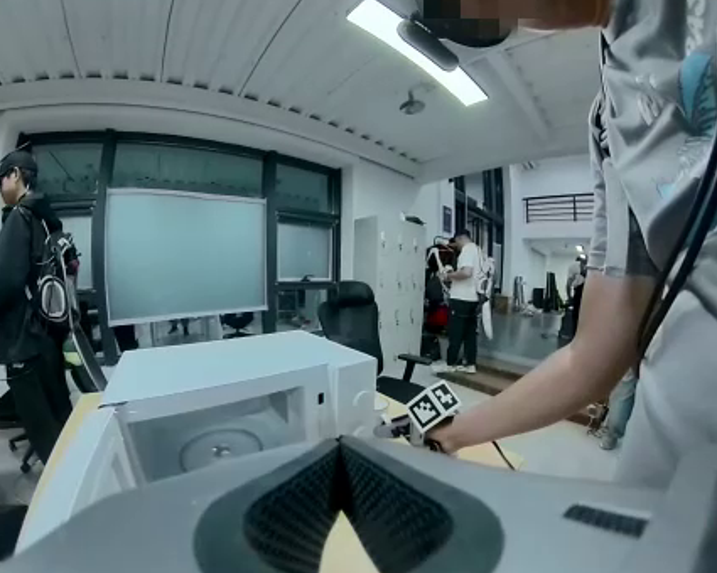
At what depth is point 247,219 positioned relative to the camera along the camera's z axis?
2661 millimetres

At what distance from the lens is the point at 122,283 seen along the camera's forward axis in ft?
6.071

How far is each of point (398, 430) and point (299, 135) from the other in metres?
2.970

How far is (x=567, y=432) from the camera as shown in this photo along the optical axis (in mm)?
1706

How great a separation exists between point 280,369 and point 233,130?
8.933ft

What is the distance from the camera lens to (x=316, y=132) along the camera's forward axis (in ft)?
8.787

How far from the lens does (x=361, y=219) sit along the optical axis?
10.006 ft

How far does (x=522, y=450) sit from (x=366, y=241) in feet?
8.466

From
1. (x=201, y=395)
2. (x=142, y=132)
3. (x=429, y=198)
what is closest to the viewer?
(x=201, y=395)

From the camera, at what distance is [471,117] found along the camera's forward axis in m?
2.474

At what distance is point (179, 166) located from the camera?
86.40 inches

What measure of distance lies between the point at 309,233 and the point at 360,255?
70.8 centimetres

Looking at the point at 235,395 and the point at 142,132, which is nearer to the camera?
the point at 235,395

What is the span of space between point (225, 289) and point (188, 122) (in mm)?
1710

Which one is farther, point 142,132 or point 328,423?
point 142,132

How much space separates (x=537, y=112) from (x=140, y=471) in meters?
3.356

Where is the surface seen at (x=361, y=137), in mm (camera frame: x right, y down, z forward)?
(60, -1923, 3078)

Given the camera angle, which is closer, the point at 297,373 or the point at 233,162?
the point at 297,373

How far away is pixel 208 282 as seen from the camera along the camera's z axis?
2.417m

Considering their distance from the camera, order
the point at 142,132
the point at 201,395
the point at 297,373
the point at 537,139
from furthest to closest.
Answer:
1. the point at 537,139
2. the point at 142,132
3. the point at 297,373
4. the point at 201,395

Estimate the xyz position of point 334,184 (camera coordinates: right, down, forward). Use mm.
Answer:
(-308, -1392, 3363)

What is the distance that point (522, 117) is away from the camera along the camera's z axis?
2291 millimetres

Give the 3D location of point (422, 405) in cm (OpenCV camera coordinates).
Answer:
(12.6, 22.6, 45.1)
